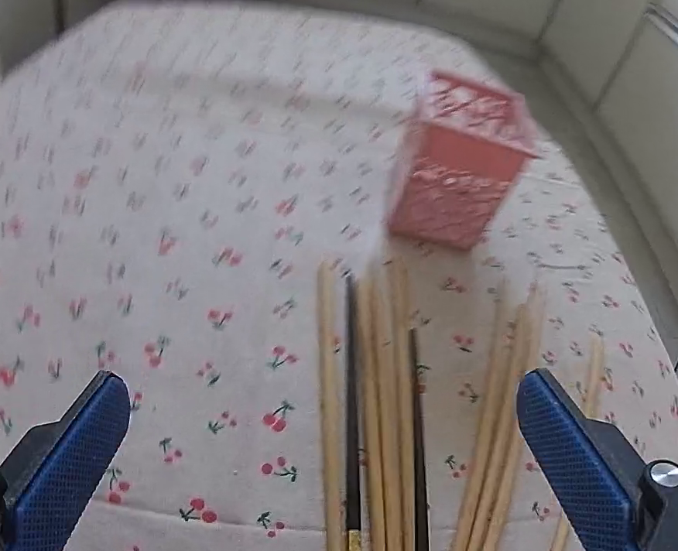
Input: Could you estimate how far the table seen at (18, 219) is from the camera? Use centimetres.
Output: approx. 26.9 cm
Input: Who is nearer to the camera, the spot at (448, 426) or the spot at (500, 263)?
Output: the spot at (448, 426)
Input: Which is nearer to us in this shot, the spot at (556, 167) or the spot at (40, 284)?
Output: the spot at (40, 284)
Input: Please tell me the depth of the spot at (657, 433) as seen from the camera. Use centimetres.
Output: approx. 27.8 cm
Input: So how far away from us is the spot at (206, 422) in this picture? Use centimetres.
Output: approx. 22.7 cm
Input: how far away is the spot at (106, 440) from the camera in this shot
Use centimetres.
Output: approx. 9.1 cm
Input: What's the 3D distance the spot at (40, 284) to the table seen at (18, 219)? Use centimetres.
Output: approx. 6.1 cm
